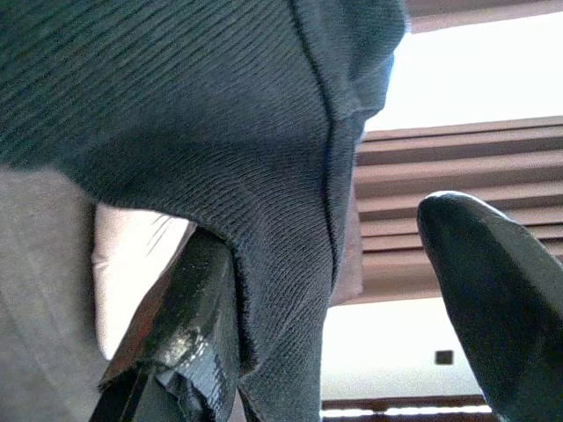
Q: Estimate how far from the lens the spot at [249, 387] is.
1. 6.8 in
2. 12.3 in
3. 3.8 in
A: 3. 3.8 in
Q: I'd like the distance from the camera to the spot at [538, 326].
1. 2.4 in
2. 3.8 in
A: 1. 2.4 in
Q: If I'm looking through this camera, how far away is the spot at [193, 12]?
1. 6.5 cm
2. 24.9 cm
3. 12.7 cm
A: 1. 6.5 cm
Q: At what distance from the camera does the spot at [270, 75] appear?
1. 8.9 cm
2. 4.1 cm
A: 1. 8.9 cm
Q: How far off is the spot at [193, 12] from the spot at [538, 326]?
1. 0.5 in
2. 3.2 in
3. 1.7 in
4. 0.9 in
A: 2. 3.2 in
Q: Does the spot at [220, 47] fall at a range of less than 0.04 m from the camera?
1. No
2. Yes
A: 1. No
